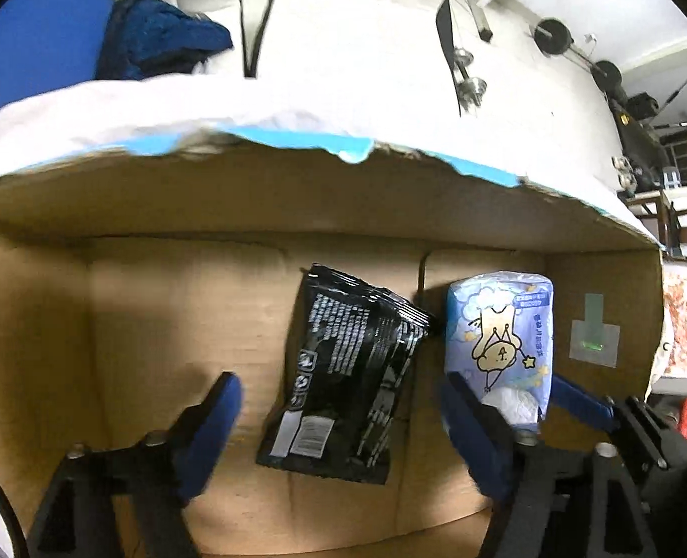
The surface at (323, 497) appears at a camera distance of 157mm.
Comparing how far the surface at (181, 436) and the surface at (262, 257) are from the camera, the nearer is the surface at (181, 436).
Between the surface at (532, 449) and the surface at (301, 259), the one that lies farther from the camera is the surface at (301, 259).
Measured in 3D, the distance from the surface at (301, 259) to the surface at (318, 537) is 188mm.
In the real scene, the surface at (532, 449) and the surface at (181, 436) are separated by 99mm, point to point.
From the viewpoint of this photo, the surface at (318, 537) is 156mm away.
The surface at (189, 346) has a depth from the camera of 138mm.
